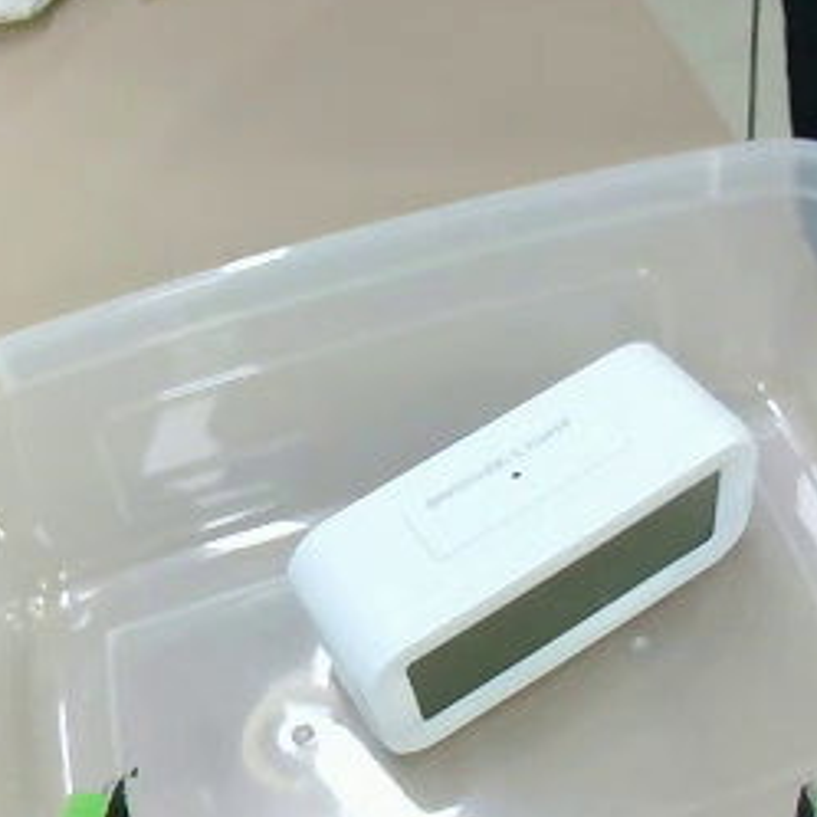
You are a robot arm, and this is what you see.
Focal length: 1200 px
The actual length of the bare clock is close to 13.3 centimetres.
